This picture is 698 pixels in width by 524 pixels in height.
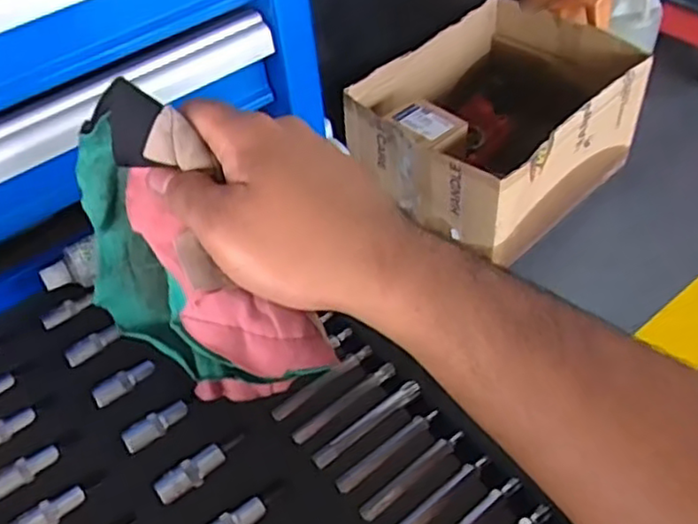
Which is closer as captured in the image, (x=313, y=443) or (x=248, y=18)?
(x=313, y=443)

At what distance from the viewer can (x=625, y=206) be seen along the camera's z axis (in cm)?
131.0

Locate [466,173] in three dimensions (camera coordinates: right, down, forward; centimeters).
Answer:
(17.6, -13.2, 101.9)

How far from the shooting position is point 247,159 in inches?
11.13

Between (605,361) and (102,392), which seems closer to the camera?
(605,361)

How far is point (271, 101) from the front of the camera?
519 mm

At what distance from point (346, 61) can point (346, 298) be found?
3.119ft

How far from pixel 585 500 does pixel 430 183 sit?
2.890 feet

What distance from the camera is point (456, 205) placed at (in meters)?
1.090

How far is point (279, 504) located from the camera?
1.142ft

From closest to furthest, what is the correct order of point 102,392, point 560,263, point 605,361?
point 605,361 < point 102,392 < point 560,263

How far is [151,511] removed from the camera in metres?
0.353

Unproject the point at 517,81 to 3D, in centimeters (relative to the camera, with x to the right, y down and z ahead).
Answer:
(33.5, -35.7, 135.9)

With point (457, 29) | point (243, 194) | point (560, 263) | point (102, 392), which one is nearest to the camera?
point (243, 194)

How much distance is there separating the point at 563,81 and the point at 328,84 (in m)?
0.450

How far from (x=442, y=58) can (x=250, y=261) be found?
3.693 ft

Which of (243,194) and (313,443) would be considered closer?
(243,194)

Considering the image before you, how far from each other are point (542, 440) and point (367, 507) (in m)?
0.121

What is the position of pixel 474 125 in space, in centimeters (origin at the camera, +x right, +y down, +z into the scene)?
(26.1, -28.3, 141.7)

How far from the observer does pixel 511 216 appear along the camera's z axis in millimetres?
1048

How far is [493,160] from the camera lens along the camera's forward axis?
144.1cm

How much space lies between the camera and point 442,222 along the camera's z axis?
115.4 centimetres

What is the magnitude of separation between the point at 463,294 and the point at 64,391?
26.7 cm
